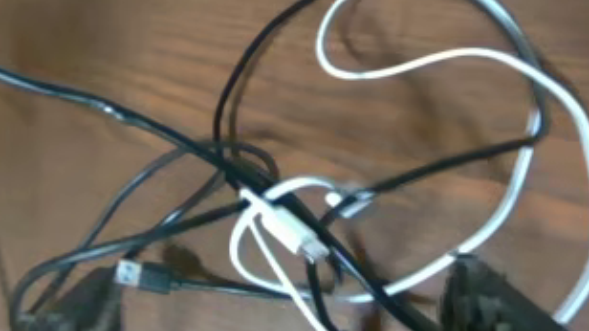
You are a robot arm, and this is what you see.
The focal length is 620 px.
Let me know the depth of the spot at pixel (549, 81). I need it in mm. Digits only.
301
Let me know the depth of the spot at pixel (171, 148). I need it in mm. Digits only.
377
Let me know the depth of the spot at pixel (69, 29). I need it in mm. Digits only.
436
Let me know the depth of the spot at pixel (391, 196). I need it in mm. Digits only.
320
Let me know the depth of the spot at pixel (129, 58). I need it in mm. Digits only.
408
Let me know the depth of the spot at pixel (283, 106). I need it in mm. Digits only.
356
